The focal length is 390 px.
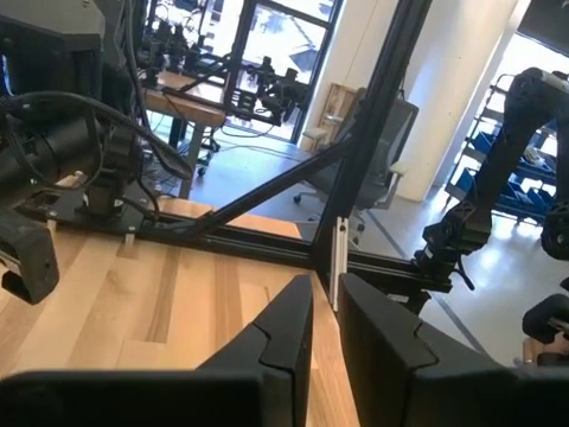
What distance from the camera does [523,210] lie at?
15.226ft

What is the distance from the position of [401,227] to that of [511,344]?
56.24 inches

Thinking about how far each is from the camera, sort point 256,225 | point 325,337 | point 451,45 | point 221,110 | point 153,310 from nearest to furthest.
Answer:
point 153,310 < point 325,337 < point 256,225 < point 221,110 < point 451,45

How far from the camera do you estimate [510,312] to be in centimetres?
272.6

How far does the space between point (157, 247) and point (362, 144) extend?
0.351m

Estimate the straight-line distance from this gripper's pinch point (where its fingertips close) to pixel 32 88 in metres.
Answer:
0.246

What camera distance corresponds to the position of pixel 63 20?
9.43 inches

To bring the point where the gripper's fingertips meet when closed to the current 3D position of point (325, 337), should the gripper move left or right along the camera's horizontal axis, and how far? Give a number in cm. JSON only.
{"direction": "right", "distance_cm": 4.2}

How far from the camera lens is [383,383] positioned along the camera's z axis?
0.069 m

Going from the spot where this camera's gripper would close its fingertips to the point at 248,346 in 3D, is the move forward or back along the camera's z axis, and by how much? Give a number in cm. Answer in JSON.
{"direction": "back", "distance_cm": 4.5}

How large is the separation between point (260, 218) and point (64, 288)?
1.301ft

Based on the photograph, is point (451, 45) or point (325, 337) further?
point (451, 45)

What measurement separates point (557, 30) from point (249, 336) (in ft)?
17.940

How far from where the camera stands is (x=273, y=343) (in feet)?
0.213

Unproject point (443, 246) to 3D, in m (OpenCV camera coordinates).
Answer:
(0.293, 0.060, 0.699)

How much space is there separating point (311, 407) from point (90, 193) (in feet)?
1.375

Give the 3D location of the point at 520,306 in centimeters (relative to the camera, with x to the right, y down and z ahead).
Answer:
(180.0, 70.9, 285.6)

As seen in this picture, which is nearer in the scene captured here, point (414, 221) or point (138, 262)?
point (138, 262)

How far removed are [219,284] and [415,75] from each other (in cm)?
395.9

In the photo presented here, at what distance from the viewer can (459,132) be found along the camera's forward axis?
4343 mm

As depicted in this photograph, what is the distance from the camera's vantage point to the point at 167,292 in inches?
19.65

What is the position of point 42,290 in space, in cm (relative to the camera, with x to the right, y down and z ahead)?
(-14.1, 4.4, 22.4)

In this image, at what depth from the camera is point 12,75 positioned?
0.803ft

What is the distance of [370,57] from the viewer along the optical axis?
3.954m

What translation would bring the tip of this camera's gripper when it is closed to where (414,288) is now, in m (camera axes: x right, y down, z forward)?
(0.231, 0.121, 0.605)

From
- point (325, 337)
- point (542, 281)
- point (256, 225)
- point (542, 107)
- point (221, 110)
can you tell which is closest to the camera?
point (325, 337)

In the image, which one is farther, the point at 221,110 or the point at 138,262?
the point at 221,110
